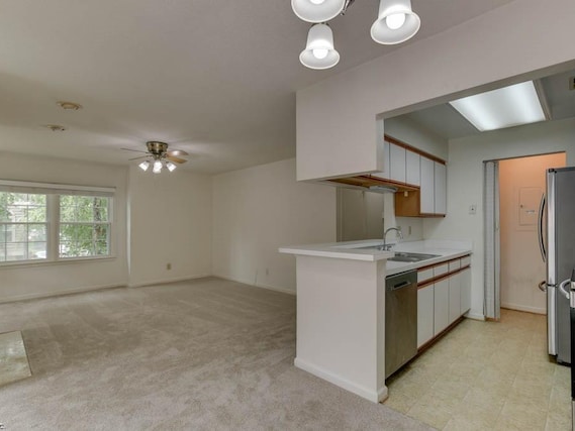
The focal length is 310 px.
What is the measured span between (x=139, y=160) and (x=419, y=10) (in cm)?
507

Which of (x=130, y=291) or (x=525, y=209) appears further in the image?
(x=130, y=291)

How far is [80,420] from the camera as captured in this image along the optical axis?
6.35ft

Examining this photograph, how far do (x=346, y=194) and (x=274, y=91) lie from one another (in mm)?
2833

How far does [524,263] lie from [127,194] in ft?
22.1

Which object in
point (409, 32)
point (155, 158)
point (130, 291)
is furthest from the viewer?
point (130, 291)

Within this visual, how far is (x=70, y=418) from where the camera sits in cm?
196

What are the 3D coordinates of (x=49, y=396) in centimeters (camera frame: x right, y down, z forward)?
(-169, 128, 220)

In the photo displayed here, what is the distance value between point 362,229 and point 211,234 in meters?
3.56

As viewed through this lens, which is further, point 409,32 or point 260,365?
point 260,365

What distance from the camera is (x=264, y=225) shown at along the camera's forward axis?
19.7 ft

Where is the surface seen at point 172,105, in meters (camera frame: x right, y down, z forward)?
(-1.11, -1.06, 2.97)

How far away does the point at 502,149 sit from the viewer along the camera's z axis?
364 cm

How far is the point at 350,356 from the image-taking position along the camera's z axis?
2.25 metres

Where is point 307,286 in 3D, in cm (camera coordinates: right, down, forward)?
(17, 58, 255)

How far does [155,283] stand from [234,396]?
4.65 meters

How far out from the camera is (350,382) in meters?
2.24

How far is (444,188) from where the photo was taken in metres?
4.04

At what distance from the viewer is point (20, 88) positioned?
2.57 m

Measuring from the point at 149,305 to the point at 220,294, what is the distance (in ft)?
3.81

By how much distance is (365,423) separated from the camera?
6.15 ft

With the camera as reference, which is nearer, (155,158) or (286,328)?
(286,328)

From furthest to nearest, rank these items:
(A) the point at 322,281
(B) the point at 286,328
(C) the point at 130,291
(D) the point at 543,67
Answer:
(C) the point at 130,291, (B) the point at 286,328, (A) the point at 322,281, (D) the point at 543,67
